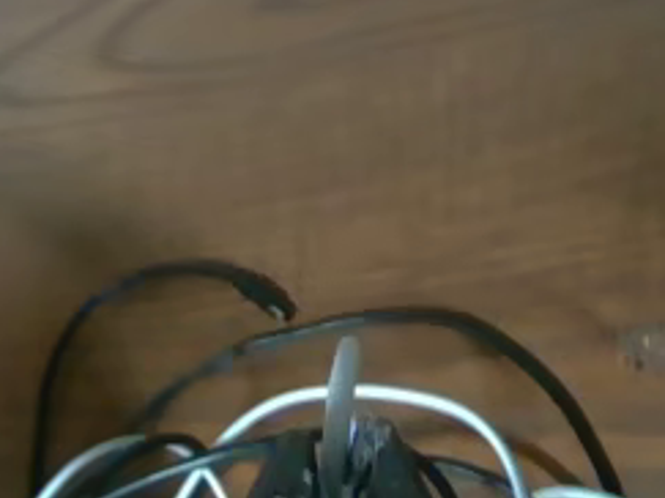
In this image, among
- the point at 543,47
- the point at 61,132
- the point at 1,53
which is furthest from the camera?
the point at 1,53

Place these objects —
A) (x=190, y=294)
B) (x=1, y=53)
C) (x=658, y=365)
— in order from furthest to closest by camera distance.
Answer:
(x=1, y=53) > (x=190, y=294) > (x=658, y=365)

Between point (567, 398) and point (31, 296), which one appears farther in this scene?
point (31, 296)

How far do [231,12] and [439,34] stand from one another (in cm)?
12.1

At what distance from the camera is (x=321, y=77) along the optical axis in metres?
0.417

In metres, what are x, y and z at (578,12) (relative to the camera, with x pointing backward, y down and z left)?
(-0.372, -0.101, -0.104)

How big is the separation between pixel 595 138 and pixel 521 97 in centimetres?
3.8

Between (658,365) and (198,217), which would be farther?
(198,217)

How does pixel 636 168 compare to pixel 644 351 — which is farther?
pixel 636 168

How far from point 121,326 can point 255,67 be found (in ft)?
0.465

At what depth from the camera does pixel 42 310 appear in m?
0.436

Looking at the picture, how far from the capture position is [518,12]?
38.4 centimetres

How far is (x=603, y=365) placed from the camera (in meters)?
0.318

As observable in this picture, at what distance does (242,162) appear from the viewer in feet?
1.370

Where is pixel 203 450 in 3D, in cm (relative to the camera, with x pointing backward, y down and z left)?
(-36.6, 8.1, 5.2)

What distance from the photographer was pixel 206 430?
37.4 cm

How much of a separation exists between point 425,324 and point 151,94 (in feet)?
0.667

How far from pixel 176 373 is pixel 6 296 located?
0.118 m

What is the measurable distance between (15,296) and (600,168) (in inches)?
11.36

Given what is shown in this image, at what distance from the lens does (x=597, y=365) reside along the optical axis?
318mm

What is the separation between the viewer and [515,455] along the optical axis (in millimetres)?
319

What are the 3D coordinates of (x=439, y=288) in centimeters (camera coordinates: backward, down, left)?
(-35.3, 1.5, -4.2)

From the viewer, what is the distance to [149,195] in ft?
1.428
